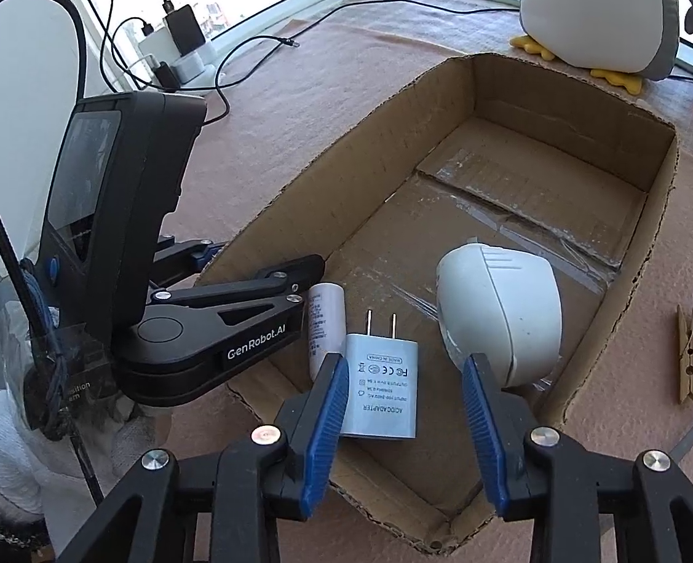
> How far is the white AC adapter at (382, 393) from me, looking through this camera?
approx. 0.166 m
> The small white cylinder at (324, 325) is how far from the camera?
approx. 0.194 m
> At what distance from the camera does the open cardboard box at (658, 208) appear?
approx. 0.140 m
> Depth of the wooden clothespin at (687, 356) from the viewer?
approx. 0.140 m
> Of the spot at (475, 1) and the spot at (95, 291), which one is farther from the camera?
the spot at (475, 1)
